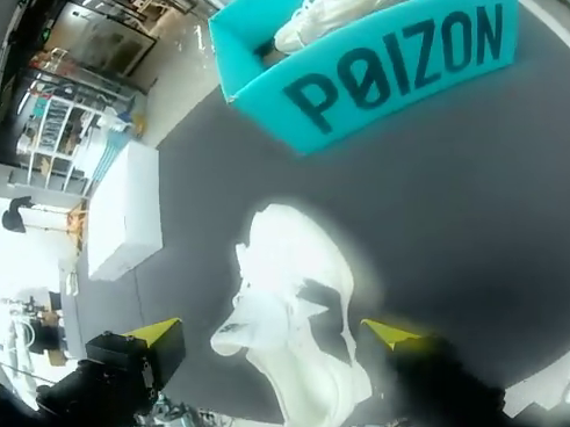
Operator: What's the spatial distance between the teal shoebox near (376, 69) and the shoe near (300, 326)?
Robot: about 27.4cm
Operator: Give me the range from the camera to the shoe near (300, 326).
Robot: about 20.8cm
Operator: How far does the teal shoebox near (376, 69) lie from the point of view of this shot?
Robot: about 21.8cm
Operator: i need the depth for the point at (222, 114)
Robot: about 48.2cm
